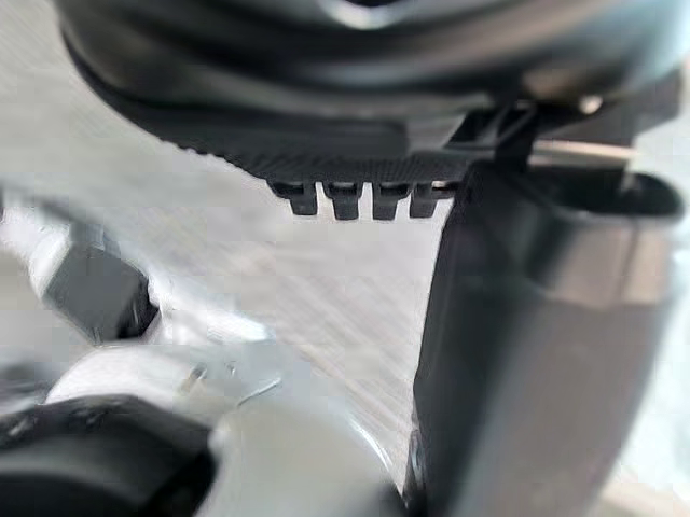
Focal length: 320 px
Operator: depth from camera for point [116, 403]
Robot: roughly 9.4cm
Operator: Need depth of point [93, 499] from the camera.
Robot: roughly 6.5cm
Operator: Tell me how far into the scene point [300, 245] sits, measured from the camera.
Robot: roughly 62.6cm
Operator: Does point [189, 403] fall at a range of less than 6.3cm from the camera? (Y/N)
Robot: N
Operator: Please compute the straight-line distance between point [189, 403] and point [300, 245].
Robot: roughly 49.5cm
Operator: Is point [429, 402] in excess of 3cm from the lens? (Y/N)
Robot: Y
